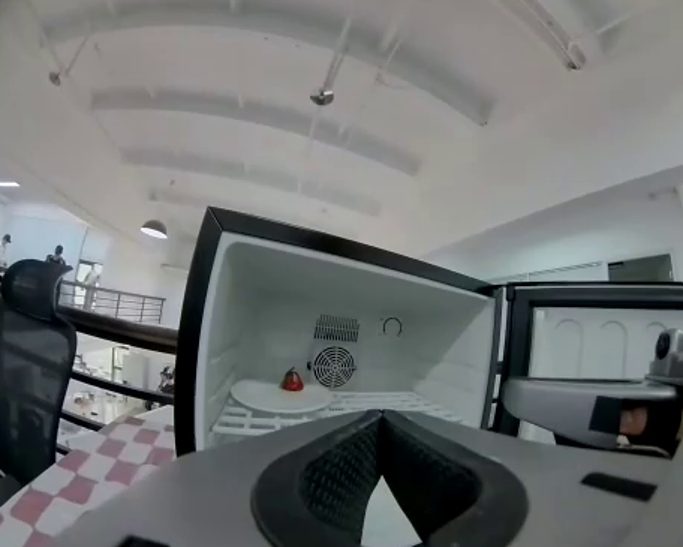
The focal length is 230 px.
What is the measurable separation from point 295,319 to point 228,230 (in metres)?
0.24

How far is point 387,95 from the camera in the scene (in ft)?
7.55

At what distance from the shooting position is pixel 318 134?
9.599 ft

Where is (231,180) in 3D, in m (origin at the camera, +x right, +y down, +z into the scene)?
(-1.788, -1.507, 3.508)

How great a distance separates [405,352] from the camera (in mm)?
455

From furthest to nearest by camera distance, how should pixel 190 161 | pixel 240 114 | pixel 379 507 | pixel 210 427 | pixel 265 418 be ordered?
pixel 190 161 → pixel 240 114 → pixel 379 507 → pixel 265 418 → pixel 210 427

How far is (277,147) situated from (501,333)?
3525 mm

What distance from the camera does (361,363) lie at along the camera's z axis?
0.43m

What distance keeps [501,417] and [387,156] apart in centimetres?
357.2

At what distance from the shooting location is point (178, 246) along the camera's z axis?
3.21 m

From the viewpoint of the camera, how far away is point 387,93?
228.4cm

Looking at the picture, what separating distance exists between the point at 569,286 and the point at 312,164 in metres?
3.56

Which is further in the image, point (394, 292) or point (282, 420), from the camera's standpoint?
point (394, 292)

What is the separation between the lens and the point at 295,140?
295.8cm

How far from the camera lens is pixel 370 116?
2.61 m

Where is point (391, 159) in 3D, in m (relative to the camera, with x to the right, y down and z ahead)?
(0.702, -1.731, 3.216)

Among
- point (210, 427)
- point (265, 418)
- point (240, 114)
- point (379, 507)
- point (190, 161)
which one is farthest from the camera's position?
point (190, 161)

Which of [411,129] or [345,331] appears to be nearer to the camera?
[345,331]

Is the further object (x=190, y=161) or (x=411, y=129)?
(x=190, y=161)

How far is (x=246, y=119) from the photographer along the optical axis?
268.6cm

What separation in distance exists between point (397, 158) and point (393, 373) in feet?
11.24

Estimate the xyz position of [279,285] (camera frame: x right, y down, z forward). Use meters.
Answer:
(-0.094, 0.017, 0.344)

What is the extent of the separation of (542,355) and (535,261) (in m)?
2.31
